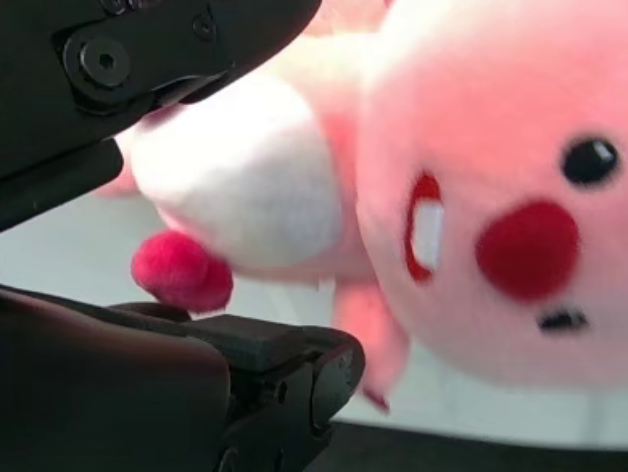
[request] What's the distance from my viewpoint to point [108, 2]? No need to be exact.
[reply] 3 inches
[request] Tell me if point [49, 285] is nearer to the camera than 26 inches. Answer yes or no.
[reply] yes
[request] Judging from the image, how far is point [41, 55] from point [49, 285]? No need to be exact.
[reply] 13 inches
[request] Tell me the distance from the viewpoint to point [63, 247]. No need to be exact.
[reply] 13 inches
[request] Give me the depth of point [113, 461]. No need to be exact.
[reply] 3 inches
